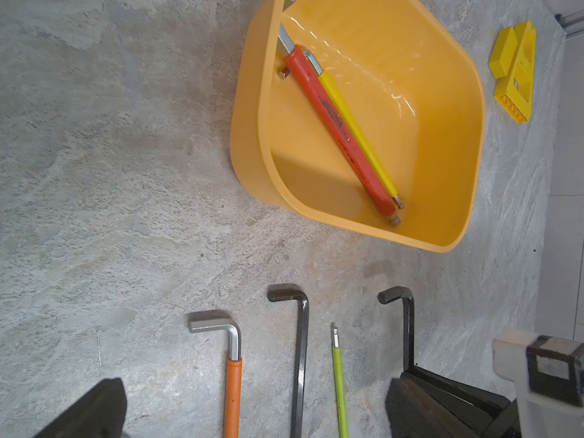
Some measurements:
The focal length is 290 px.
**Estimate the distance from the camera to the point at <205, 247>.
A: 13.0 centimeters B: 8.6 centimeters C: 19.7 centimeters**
C: 19.7 centimeters

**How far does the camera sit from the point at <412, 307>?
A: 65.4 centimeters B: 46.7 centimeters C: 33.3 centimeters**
C: 33.3 centimeters

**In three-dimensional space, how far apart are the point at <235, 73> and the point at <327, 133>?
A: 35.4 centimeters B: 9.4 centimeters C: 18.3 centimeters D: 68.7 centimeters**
B: 9.4 centimeters

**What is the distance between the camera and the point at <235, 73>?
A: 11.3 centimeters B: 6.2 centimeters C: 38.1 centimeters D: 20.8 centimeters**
D: 20.8 centimeters

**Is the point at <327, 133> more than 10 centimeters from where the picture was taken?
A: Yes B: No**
A: Yes

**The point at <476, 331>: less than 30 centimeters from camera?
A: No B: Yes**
A: No

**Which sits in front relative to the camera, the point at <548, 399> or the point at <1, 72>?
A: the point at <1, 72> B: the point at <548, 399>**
A: the point at <1, 72>

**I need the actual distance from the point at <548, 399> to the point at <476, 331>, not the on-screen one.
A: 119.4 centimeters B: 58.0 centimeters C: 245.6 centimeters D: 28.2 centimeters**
D: 28.2 centimeters

